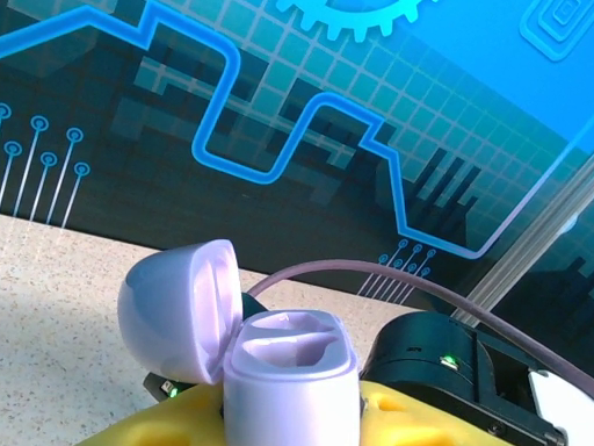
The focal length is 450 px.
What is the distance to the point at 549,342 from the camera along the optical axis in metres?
0.814

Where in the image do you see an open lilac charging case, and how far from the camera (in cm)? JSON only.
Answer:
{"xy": [291, 396], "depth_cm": 5.7}

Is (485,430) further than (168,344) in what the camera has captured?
Yes

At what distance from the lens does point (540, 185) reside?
2.696ft

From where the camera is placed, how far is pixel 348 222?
28.59 inches

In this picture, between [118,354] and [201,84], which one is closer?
[118,354]

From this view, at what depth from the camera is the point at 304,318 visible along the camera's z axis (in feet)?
0.261

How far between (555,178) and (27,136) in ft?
2.740

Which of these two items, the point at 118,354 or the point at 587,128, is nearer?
the point at 118,354

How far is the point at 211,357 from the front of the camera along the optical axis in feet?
0.230

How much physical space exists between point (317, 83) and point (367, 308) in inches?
16.07

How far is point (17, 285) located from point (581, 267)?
2.854ft

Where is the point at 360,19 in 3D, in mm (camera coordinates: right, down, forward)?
(76, -245, 555)

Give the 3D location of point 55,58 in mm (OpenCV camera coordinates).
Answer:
(-253, -171, 471)

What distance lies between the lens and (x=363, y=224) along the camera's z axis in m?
0.740

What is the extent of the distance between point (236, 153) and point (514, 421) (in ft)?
1.623

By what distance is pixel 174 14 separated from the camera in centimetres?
48.7

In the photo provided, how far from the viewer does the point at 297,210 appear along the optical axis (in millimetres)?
680
